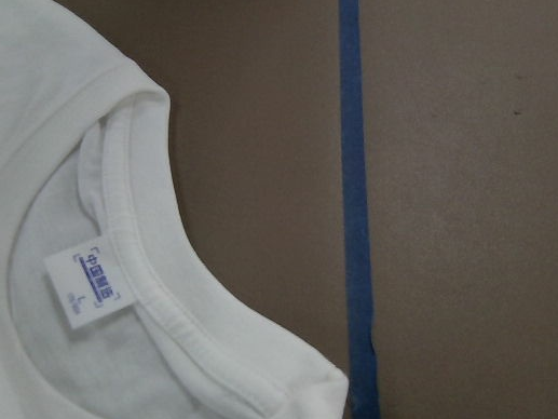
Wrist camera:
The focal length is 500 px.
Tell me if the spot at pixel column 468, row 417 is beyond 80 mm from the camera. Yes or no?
Yes
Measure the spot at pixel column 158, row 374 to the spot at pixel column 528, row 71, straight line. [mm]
210 mm
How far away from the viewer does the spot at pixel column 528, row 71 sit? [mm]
234 mm
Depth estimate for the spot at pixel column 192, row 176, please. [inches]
8.3 in
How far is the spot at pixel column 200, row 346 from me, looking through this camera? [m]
0.179 m
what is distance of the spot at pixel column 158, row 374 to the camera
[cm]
18.1 cm
